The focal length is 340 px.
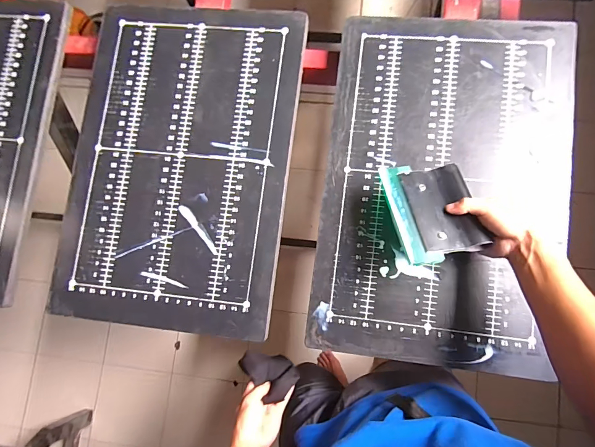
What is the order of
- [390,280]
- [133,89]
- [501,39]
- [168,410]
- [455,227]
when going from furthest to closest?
1. [168,410]
2. [133,89]
3. [501,39]
4. [390,280]
5. [455,227]

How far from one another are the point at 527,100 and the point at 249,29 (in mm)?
517

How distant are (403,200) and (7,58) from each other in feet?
2.704

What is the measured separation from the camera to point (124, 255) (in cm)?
64.4

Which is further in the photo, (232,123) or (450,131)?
(232,123)

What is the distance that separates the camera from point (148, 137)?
0.681 metres

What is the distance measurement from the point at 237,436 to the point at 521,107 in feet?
2.325

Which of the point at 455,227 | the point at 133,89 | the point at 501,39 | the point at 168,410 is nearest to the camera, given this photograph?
the point at 455,227

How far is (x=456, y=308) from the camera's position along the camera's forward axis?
52.8 centimetres

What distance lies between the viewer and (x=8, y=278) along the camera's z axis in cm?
67.9

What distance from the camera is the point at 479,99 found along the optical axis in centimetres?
59.0

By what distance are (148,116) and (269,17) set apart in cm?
29.4

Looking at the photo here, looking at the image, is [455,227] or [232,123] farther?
[232,123]

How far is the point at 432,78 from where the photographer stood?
0.613m

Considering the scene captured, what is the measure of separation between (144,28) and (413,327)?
0.753 m

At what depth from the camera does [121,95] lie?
70.7cm

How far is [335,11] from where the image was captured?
171.9cm

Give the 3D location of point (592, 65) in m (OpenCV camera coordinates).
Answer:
(1.463, -0.776, 1.647)

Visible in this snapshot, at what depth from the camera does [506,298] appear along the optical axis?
513 mm

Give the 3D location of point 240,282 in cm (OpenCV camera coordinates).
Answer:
(-9.5, 10.4, 59.3)

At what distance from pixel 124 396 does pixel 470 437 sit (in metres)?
1.638

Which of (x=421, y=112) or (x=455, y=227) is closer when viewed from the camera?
(x=455, y=227)

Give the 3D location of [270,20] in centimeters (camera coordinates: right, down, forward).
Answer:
(-4.6, -37.9, 68.8)
